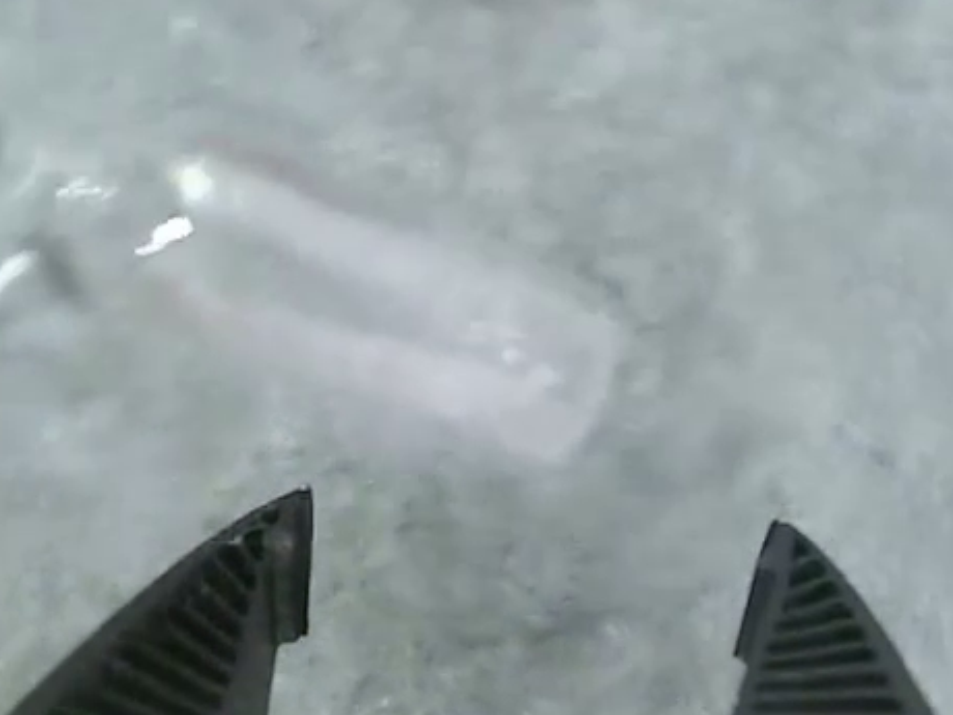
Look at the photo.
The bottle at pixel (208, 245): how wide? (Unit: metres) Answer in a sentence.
In reality, the bottle at pixel (208, 245) is 0.040 metres wide.
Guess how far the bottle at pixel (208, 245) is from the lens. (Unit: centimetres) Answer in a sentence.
The z-distance from the camera to the bottle at pixel (208, 245) is 19.7 centimetres.
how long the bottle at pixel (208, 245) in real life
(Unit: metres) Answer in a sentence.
The longest visible dimension of the bottle at pixel (208, 245) is 0.134 metres.
